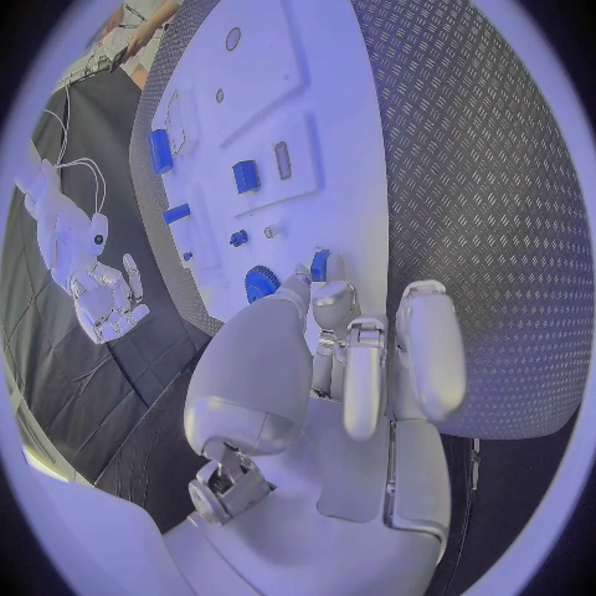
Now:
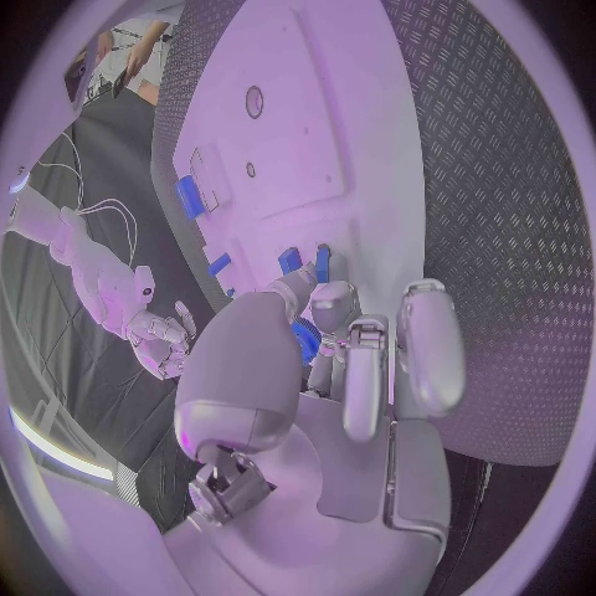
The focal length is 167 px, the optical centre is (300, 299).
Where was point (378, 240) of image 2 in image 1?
[333, 127]
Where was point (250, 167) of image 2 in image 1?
[219, 92]
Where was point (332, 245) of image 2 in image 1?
[287, 143]
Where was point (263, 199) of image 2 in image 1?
[227, 120]
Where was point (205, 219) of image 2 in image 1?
[171, 173]
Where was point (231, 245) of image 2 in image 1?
[193, 193]
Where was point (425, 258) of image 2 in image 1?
[385, 143]
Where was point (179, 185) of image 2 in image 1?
[153, 137]
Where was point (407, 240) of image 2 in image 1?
[363, 120]
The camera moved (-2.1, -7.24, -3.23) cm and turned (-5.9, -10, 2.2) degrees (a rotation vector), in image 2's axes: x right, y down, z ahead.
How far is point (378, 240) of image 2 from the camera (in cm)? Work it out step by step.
Match in image 1: (333, 127)
Lens distortion: too large to triangulate
Estimated depth ≈ 10.9 cm
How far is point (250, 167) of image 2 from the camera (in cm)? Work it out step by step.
Match in image 1: (219, 92)
Lens distortion: too large to triangulate
Estimated depth ≈ 13.6 cm
